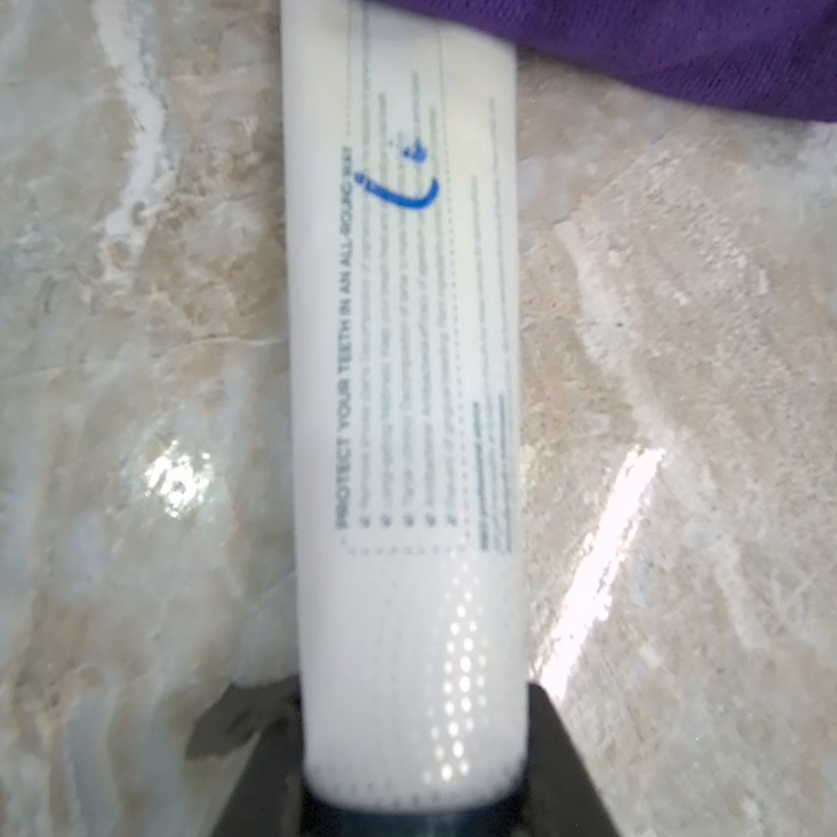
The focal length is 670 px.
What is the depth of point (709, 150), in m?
0.140
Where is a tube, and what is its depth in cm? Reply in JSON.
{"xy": [399, 87], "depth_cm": 10.8}
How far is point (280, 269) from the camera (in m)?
0.115
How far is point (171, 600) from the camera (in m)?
0.100
